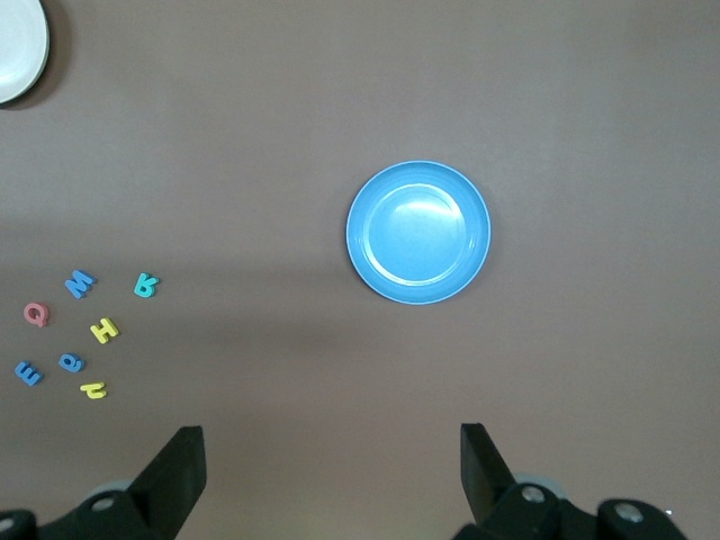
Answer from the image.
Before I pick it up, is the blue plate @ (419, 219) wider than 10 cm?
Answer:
Yes
